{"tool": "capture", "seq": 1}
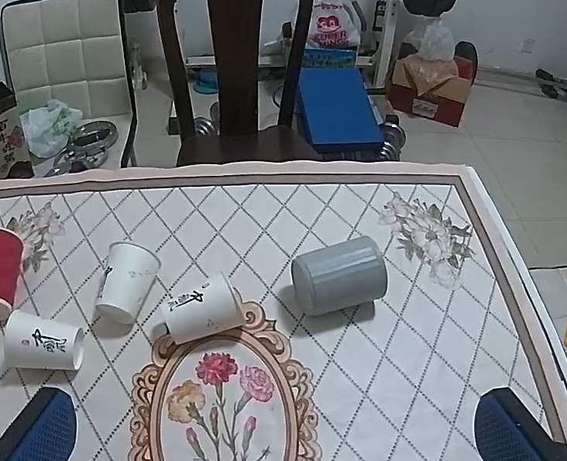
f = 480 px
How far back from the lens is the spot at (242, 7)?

1191 mm.

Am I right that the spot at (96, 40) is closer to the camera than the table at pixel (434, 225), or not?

Nope.

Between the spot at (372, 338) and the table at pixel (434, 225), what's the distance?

244 mm.

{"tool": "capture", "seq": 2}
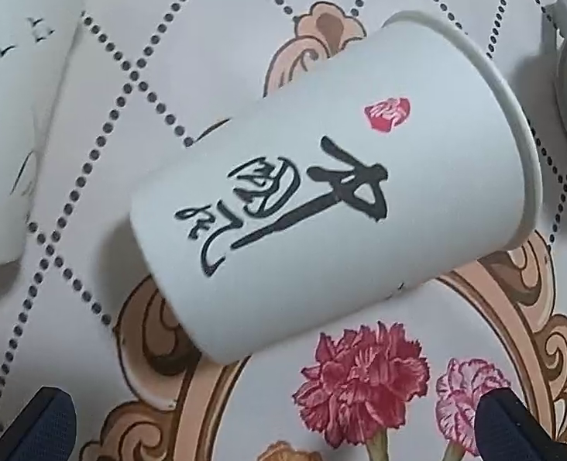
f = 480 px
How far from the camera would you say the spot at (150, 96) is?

150 mm.

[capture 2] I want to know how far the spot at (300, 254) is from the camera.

99 mm.

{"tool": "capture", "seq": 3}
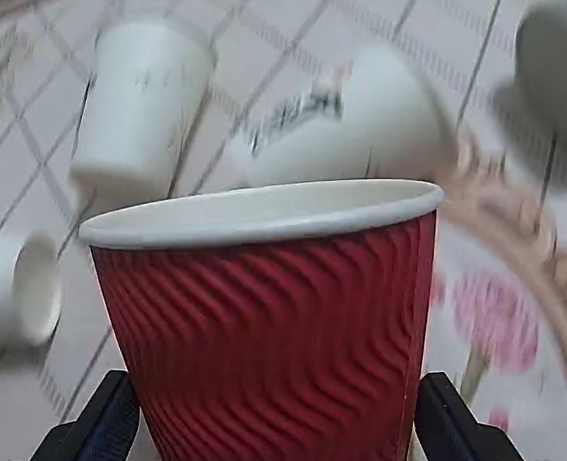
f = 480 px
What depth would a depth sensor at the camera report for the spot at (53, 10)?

370 mm.

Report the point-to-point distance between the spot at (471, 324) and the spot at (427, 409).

116 mm.

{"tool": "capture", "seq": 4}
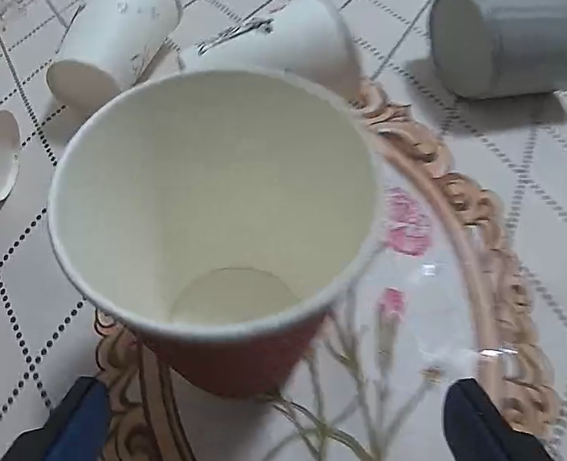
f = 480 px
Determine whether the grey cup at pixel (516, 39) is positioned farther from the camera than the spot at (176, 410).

Yep.

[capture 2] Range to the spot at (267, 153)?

100 mm.

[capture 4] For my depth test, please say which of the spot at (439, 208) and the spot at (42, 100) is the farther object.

The spot at (42, 100).

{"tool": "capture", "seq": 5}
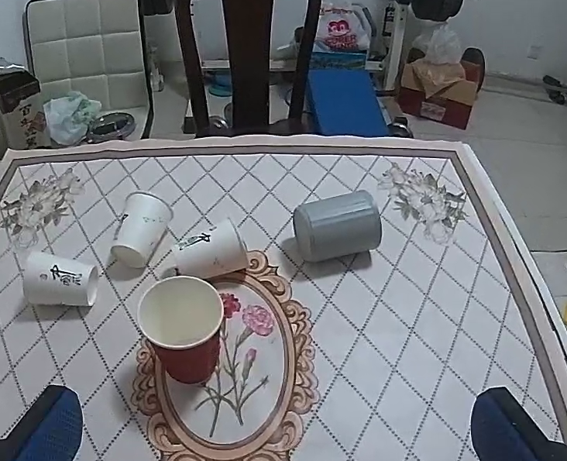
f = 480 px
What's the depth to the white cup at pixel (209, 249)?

598 mm.

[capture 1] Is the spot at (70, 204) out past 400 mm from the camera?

Yep.

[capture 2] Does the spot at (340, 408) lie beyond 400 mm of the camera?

Nope.

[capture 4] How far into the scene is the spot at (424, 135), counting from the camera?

283 mm.

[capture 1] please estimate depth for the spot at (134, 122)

1456 mm.

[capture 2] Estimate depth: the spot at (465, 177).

98 mm.

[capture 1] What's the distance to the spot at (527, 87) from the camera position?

2710 mm.

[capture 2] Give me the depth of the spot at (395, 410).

162 mm.

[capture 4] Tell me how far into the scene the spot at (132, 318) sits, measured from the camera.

96 mm.

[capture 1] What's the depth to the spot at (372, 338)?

595 mm.

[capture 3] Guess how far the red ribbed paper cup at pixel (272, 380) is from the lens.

79 mm.

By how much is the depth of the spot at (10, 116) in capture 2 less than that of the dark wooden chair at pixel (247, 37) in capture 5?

1219 mm.

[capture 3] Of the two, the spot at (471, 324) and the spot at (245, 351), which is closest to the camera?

The spot at (245, 351).

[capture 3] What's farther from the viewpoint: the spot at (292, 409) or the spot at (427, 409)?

The spot at (427, 409).

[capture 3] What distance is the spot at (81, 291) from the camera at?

240 mm.

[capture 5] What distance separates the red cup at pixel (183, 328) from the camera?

472 mm.

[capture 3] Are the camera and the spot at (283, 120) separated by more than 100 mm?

Yep.

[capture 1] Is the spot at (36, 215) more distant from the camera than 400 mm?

Yep.

